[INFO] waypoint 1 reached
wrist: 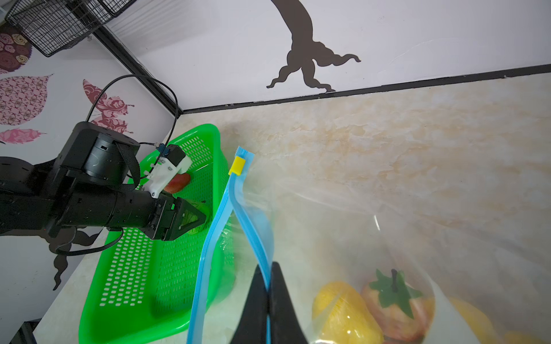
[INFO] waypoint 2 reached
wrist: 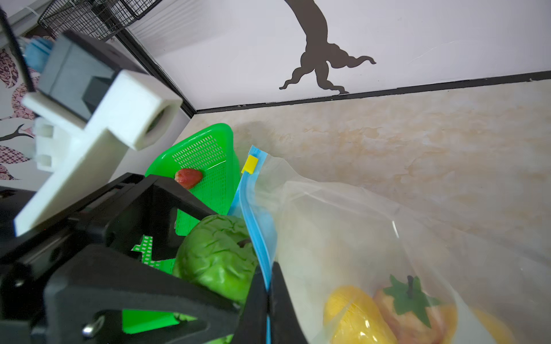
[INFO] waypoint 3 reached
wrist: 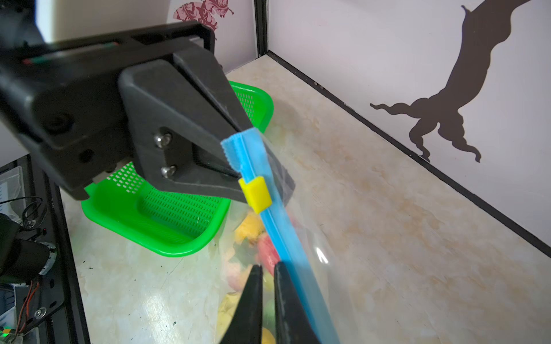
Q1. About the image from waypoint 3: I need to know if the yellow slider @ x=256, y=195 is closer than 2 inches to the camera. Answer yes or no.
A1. No

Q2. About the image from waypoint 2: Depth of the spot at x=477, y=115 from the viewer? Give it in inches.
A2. Depth: 12.4 inches.

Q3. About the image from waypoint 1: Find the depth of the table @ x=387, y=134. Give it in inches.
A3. It's about 14.1 inches away.

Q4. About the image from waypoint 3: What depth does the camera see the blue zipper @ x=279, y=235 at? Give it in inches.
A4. Looks like 3.4 inches.

